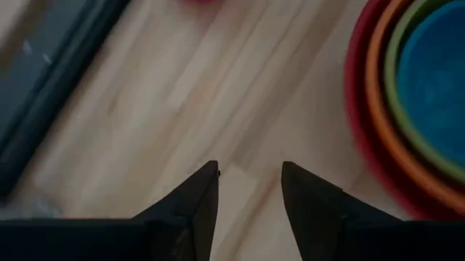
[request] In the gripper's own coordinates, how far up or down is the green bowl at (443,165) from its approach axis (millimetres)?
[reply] down by 25 mm
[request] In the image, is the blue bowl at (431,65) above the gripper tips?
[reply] yes
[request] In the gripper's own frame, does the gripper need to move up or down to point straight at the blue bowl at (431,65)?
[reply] up
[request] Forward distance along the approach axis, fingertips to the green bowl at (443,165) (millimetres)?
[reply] 55 mm
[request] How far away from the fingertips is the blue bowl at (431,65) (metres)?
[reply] 0.218 m
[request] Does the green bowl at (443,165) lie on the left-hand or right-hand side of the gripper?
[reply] right
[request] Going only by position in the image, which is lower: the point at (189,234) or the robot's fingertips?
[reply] the point at (189,234)
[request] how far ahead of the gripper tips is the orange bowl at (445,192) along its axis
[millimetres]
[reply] 38 mm
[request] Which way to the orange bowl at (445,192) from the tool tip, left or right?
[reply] right
